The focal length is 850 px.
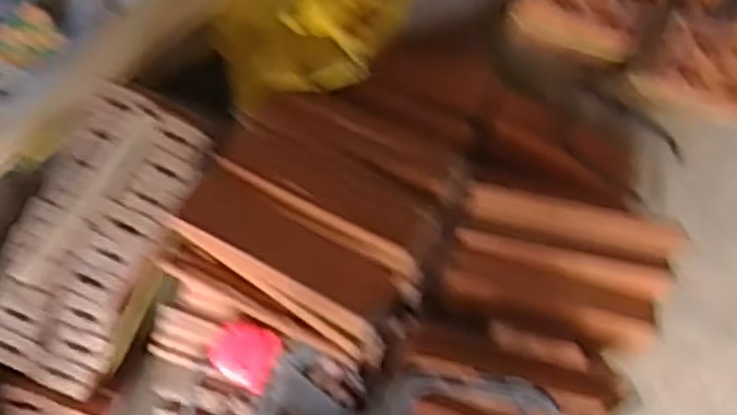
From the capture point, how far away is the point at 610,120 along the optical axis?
115.6 cm

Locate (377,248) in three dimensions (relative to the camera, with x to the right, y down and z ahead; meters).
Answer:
(0.008, 0.042, 0.880)

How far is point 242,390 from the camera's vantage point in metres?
0.958

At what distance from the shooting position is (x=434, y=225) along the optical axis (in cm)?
89.3

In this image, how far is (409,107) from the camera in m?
1.014

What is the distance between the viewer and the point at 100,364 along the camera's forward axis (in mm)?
972

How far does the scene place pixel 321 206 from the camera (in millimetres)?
906

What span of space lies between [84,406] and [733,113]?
2.858 ft

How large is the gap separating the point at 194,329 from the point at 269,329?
0.096m

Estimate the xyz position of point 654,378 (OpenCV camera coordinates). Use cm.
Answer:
(40.4, 24.2, 122.0)

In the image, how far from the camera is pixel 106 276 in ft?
3.112

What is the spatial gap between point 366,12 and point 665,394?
711 mm

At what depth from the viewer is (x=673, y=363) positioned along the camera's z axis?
1206 millimetres

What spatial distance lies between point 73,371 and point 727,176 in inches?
33.80

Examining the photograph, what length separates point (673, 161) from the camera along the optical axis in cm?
114.9

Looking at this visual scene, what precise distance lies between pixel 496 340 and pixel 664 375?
0.467 m

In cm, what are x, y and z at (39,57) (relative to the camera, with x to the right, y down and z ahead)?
(-42.8, -19.5, 109.5)
